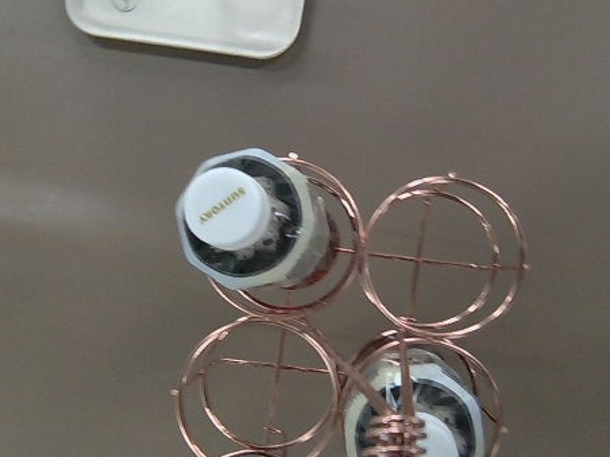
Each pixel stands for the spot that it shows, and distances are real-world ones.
Q: How distant is point (x=97, y=437) from point (x=228, y=340)? Roughly is fine. Tell me briefly.
A: That's roughly 16 cm.
Q: How far into the scene is point (x=228, y=340), counting from the camera? Roughly is fine. Tell me briefly.
A: 59 cm from the camera.
Q: i need the depth for point (x=19, y=108)
Roughly is fine. Tell me briefly.
A: Close to 63 cm.
Q: Point (x=243, y=74) from point (x=215, y=124), distance? Roughly is fine. Tell me briefly.
A: They're about 5 cm apart.
Q: What's the depth to point (x=215, y=124)? Roughly is fine. Tell me briefly.
A: Maybe 60 cm.
Q: dist point (x=8, y=88) to point (x=302, y=352)? Roughly is fine. Tell me briefly.
A: Approximately 39 cm.
Q: What is the depth value of point (x=97, y=437)? Roughly is fine. Tell me briefly.
A: It's about 59 cm away.
Q: Along the viewing direction, how far away is point (x=302, y=352)? Roughly is fine. Tell me briefly.
A: About 58 cm from the camera.
